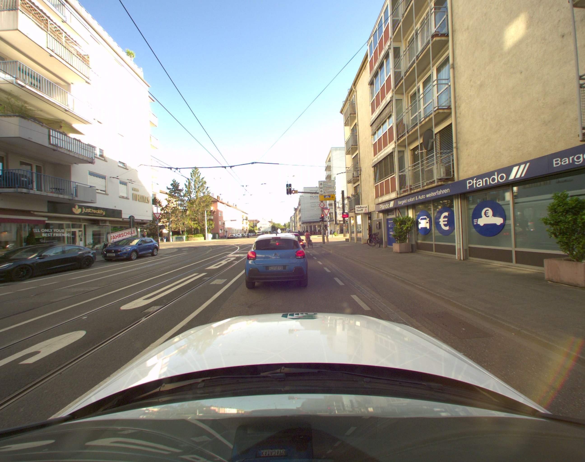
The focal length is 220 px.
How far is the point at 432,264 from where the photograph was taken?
7668mm

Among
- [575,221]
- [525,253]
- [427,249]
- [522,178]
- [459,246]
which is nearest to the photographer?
[575,221]

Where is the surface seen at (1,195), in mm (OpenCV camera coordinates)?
(-15481, -1749, 11472)

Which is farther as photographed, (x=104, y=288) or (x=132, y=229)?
(x=132, y=229)

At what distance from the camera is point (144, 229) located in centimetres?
5706

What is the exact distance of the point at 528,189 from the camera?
326 inches

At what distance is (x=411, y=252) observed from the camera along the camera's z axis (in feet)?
36.5

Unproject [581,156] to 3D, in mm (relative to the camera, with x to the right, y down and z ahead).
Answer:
(5830, -1489, 4488)

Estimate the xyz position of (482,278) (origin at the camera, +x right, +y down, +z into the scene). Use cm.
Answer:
(464, 120, 546)

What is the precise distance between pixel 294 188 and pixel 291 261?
18346mm

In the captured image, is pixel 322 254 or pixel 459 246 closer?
pixel 459 246

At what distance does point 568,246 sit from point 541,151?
8.41 ft

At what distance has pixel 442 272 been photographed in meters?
6.41

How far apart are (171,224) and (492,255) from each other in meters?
76.2

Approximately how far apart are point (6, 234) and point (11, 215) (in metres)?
1.78

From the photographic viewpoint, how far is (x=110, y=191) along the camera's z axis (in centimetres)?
1863

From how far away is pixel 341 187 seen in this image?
206ft

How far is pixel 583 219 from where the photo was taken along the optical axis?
174 inches

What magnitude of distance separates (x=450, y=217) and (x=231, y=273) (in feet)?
29.4

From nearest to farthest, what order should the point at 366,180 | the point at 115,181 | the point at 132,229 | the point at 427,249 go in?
the point at 427,249, the point at 366,180, the point at 115,181, the point at 132,229

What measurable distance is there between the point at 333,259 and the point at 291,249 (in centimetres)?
613

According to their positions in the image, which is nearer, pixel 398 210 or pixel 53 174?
pixel 398 210

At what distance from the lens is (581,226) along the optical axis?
4635mm
